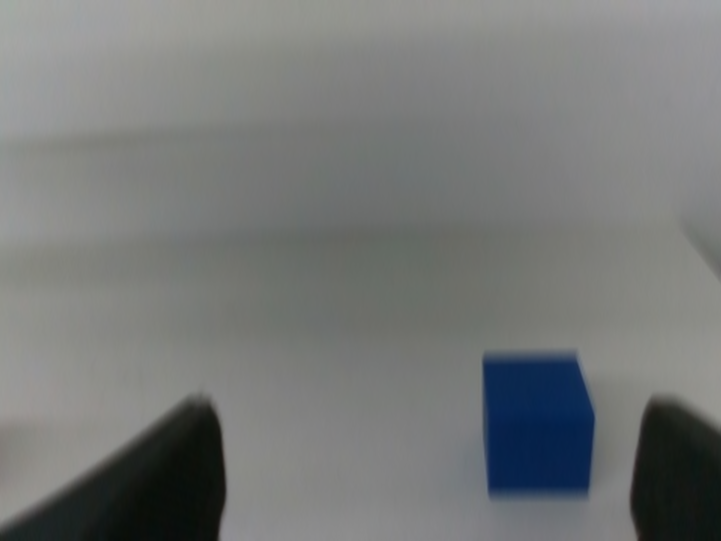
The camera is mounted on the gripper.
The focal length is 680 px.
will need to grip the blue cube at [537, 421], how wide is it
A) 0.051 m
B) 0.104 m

A)

